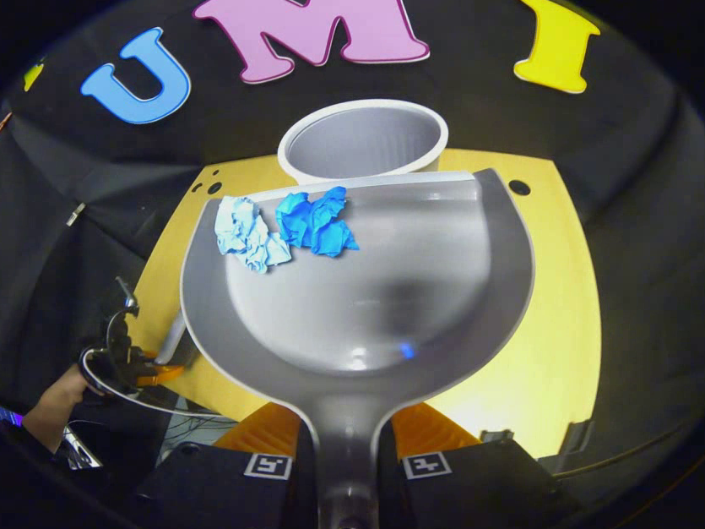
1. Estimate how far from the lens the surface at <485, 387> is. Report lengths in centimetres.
31.9 centimetres.
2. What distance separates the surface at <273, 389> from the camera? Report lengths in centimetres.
11.3 centimetres.
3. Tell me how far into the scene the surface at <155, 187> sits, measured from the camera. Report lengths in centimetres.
71.5 centimetres.
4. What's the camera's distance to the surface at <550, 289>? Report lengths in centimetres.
36.1 centimetres.
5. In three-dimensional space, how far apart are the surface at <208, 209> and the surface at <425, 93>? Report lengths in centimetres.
43.1 centimetres.
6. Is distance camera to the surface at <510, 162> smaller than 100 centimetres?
Yes.
